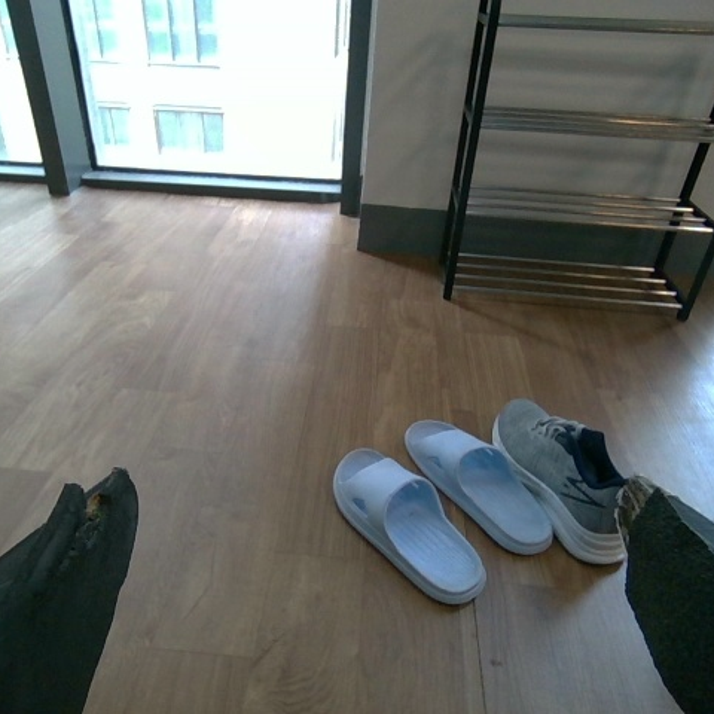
Question: Give me a length estimate for the slides. (in cm)
Answer: ~22.7 centimeters.

Question: Please report the distance between the lens and the slides. (in cm)
Answer: ~69.2 centimeters.

